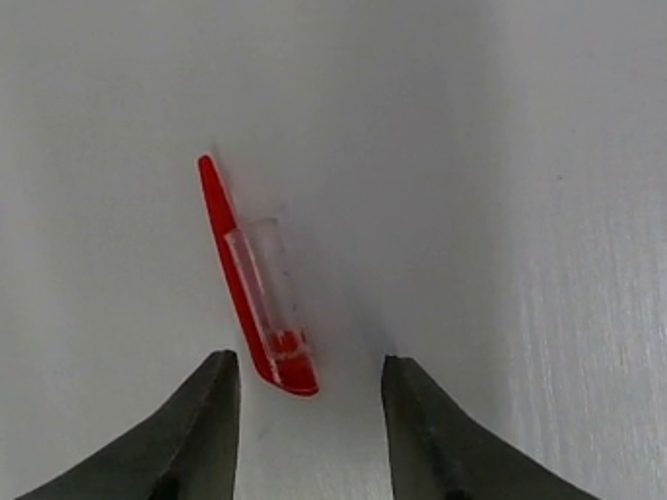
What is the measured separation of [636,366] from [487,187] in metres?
0.04

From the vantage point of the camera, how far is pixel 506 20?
134 mm

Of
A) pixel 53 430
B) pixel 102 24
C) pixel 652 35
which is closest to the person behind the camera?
pixel 652 35

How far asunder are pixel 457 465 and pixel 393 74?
0.08m

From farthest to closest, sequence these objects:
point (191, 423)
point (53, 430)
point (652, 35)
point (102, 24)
1. point (53, 430)
2. point (102, 24)
3. point (652, 35)
4. point (191, 423)

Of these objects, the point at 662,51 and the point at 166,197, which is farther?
the point at 166,197

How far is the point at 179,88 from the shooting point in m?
0.15

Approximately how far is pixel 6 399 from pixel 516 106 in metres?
0.13

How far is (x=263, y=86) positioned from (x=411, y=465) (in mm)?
77

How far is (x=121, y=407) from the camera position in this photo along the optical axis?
169 millimetres

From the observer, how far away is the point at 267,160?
0.15 m

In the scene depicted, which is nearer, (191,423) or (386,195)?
(191,423)

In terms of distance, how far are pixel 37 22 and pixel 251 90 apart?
4.8cm

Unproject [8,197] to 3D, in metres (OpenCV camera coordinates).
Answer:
(-0.071, -0.011, 0.165)

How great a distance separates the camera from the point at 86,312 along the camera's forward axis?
6.54 inches

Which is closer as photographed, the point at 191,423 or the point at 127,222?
the point at 191,423

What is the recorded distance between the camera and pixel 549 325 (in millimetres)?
143

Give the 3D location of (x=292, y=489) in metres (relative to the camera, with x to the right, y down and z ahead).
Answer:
(-0.009, 0.052, 0.163)

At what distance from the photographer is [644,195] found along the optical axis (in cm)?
13.4

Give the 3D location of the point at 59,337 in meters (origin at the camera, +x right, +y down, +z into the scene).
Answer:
(-0.062, 0.020, 0.169)

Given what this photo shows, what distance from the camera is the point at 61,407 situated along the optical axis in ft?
0.57

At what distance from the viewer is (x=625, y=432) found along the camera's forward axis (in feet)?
0.47

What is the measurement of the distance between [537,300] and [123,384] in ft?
0.30
